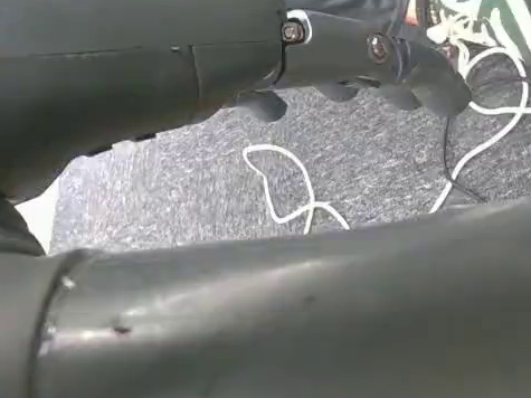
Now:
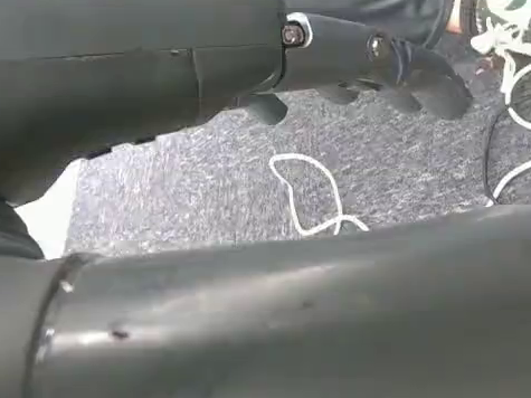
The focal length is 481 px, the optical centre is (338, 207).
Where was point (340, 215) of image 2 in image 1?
[312, 202]
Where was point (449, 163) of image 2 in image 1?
[412, 149]
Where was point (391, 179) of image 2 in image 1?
[359, 166]
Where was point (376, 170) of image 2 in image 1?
[345, 158]
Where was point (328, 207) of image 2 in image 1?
[301, 195]
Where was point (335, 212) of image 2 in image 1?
[308, 200]
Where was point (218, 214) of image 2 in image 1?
[198, 206]
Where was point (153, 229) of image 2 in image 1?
[136, 224]
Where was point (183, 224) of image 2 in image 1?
[165, 217]
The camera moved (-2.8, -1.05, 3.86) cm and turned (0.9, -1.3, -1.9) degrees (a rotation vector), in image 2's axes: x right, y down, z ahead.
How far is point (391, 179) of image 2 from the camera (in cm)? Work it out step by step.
Same point in image 1: (359, 166)
Lens distortion: small
Corrected for the turn = (359, 166) rotated by (-0.9, 1.3, 1.9) degrees = (371, 174)
Shift in x = 371 - 391 = -20 px
Pixels from centre = 371 - 338 = 33 px
Depth = (focal length · move right - pixels from centre · move ahead) / shift = (481 · (-2.8) - 33 · 3.86) / (-20) = (-1346.8 - 127.38) / (-20) = -1474.18 / (-20) = 73.7 cm
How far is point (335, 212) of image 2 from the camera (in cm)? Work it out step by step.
Same point in image 1: (308, 200)
Lens distortion: small
Corrected for the turn = (308, 200) rotated by (-0.9, 1.3, 1.9) degrees = (319, 207)
Shift in x = 319 - 335 = -16 px
Pixels from centre = 319 - 338 = -19 px
Depth = (focal length · move right - pixels from centre · move ahead) / shift = (481 · (-2.8) - (-19) · 3.86) / (-16) = (-1346.8 - (-73.34)) / (-16) = -1273.46 / (-16) = 79.6 cm
